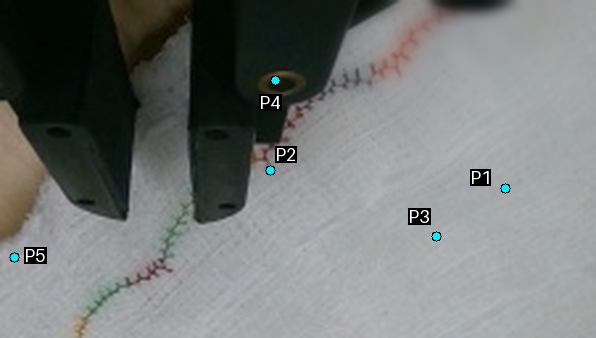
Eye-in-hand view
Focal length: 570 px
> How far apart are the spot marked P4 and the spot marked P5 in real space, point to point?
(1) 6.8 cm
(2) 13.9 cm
1
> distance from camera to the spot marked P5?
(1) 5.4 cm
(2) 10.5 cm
2
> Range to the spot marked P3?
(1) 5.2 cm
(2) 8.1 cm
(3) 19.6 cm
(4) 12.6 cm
4
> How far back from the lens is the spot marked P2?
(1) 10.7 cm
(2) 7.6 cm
1
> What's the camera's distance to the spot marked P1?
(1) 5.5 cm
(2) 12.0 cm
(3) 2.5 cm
2
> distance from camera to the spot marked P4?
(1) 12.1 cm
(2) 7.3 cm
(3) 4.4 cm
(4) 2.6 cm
2
